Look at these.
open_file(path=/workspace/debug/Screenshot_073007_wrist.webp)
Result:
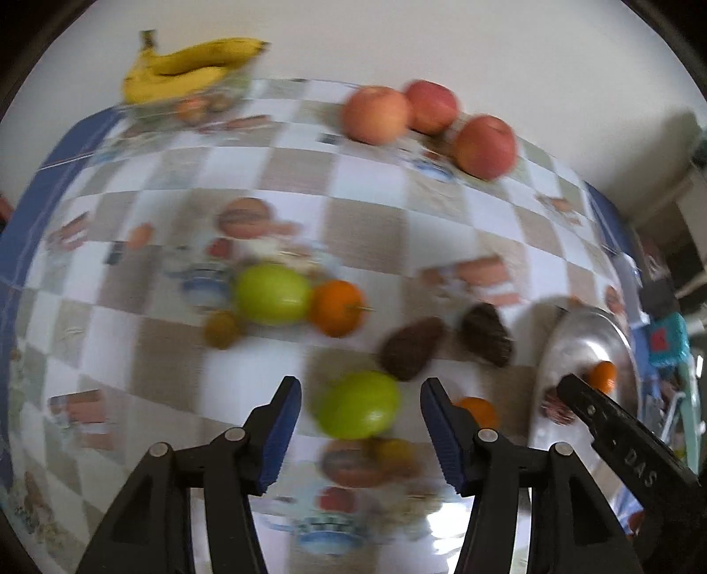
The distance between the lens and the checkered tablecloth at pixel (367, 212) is 0.21 metres.
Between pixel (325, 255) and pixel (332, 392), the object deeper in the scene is pixel (325, 255).
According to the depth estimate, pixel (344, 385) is 0.15 metres from the camera.
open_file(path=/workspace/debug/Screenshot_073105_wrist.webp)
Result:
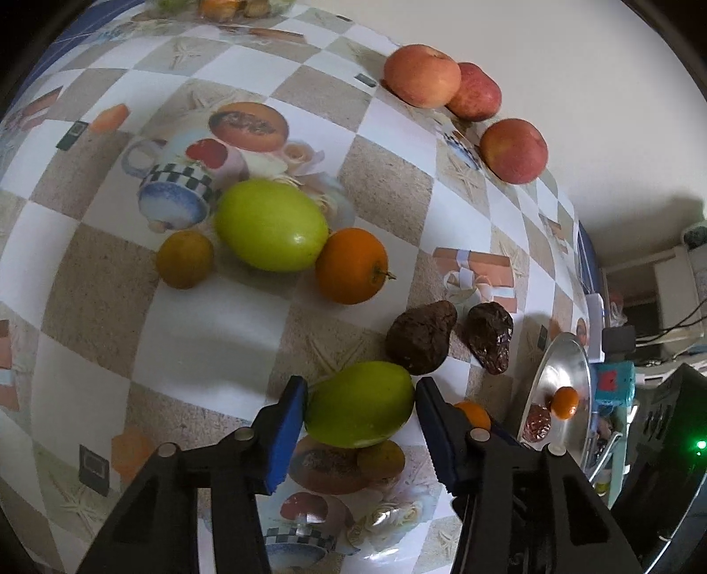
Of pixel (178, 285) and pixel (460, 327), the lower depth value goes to pixel (178, 285).
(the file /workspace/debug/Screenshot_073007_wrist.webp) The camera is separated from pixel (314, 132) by 0.24 metres.
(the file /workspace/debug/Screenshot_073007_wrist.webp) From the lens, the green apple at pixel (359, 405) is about 0.14 metres away.
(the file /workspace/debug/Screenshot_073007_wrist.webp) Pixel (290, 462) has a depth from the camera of 0.15 metres.
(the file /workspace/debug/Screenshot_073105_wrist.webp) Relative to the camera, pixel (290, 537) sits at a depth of 0.10 metres.
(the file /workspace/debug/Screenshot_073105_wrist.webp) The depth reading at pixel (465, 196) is 0.19 metres.
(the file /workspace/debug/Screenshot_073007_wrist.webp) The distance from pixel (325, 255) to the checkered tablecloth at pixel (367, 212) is 0.05 metres.
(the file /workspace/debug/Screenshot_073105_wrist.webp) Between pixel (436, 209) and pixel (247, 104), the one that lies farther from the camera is pixel (436, 209).
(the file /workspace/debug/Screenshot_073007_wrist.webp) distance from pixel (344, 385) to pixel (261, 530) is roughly 0.12 metres
